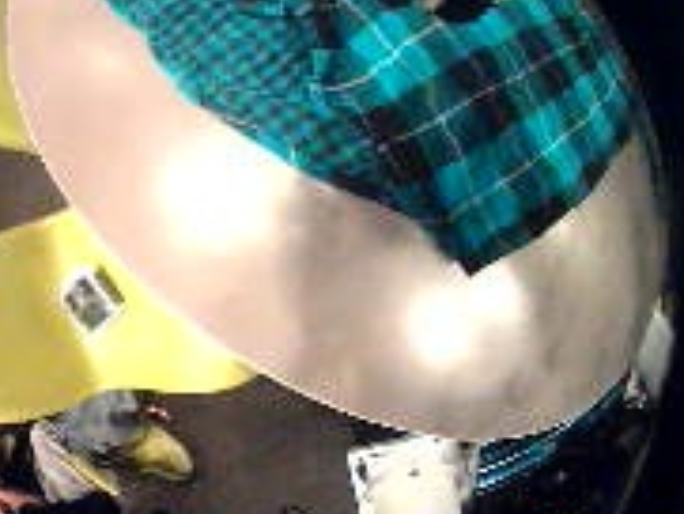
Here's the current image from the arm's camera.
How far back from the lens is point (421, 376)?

19.2 centimetres

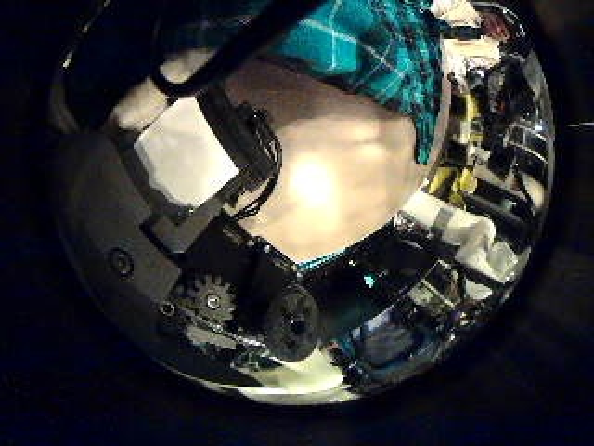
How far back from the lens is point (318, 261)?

30.1 centimetres

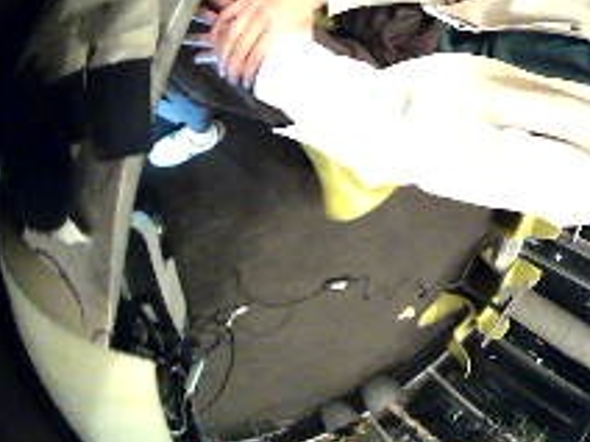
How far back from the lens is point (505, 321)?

177.1 centimetres

